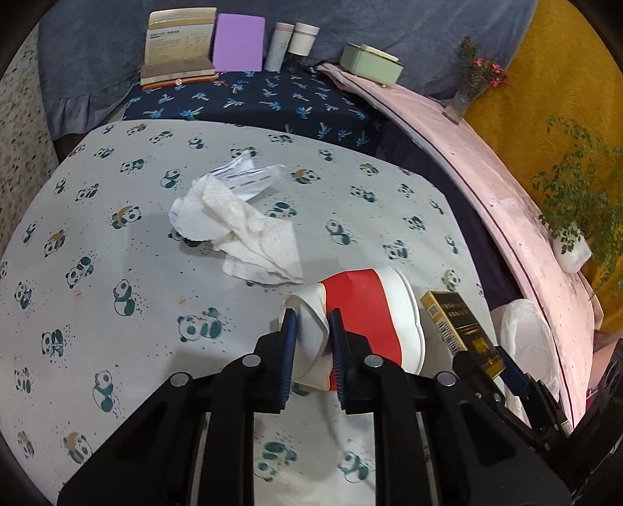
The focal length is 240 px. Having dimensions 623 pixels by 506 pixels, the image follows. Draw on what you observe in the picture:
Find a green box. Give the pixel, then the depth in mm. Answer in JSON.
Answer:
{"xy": [370, 62], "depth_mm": 580}

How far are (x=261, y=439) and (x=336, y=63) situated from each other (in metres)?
1.026

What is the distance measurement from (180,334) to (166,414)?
0.396ft

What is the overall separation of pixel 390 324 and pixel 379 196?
0.724 feet

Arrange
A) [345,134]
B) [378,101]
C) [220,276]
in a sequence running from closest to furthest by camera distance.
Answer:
[220,276] → [378,101] → [345,134]

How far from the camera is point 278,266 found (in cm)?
20.4

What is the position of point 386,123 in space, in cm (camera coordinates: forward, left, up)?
(64.3, -23.1, 40.2)

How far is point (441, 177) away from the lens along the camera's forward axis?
550 mm

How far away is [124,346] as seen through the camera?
0.425ft

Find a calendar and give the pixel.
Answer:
(179, 43)

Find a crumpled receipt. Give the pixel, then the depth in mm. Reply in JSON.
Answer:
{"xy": [249, 175], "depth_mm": 215}

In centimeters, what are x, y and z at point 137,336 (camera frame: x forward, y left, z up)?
(13.8, 13.3, -6.3)

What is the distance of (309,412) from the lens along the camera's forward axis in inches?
5.87

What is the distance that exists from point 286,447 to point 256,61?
876 mm

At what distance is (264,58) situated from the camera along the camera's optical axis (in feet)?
1.974

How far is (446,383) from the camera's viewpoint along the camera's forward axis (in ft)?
0.197

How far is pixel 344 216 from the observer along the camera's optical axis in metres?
0.270

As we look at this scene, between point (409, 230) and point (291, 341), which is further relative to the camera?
point (409, 230)

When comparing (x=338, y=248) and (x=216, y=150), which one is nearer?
(x=338, y=248)

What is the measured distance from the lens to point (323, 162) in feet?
1.048
